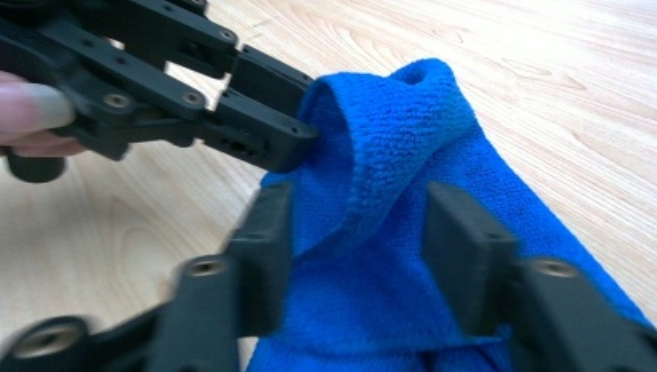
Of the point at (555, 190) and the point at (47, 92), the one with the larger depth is the point at (555, 190).
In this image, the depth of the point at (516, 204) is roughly 12.1cm.
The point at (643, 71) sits 24.5cm from the camera.
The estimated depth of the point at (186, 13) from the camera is 14.1cm.
